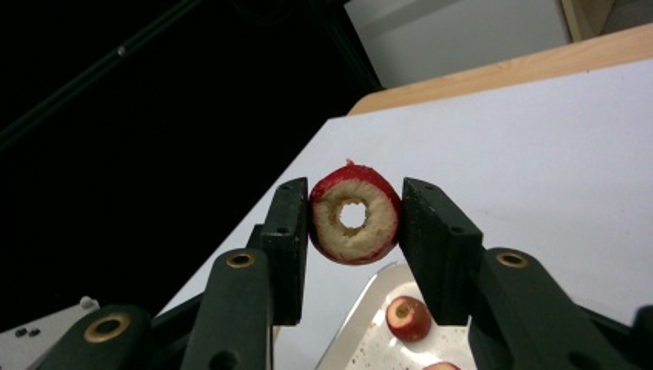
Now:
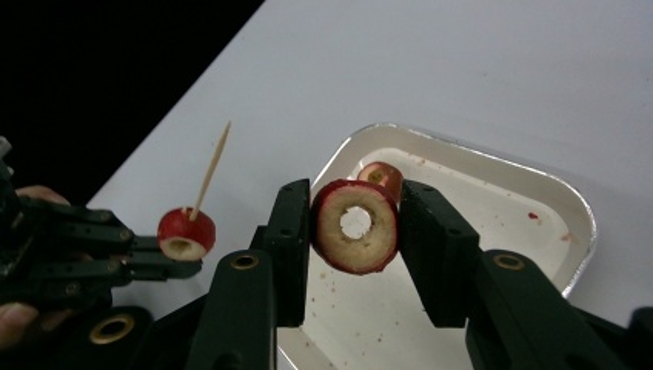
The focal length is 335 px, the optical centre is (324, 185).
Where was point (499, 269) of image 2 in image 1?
on the gripper
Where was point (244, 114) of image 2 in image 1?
hidden
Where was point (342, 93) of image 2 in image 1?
hidden
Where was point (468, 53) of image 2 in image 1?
[469, 195]
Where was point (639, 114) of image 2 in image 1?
[626, 240]
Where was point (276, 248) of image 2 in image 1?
on the gripper
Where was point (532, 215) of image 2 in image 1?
hidden
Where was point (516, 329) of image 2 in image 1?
on the gripper
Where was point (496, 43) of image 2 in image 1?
[491, 187]
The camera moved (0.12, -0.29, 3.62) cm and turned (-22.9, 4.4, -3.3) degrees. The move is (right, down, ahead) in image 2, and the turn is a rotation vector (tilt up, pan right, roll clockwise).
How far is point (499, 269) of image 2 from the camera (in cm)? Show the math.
In image 1: it moves with the camera, so can't triangulate
Estimated depth ≈ 6.5 cm
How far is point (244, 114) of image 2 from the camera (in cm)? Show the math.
In image 1: hidden, so can't triangulate
Estimated depth ≈ 36.2 cm
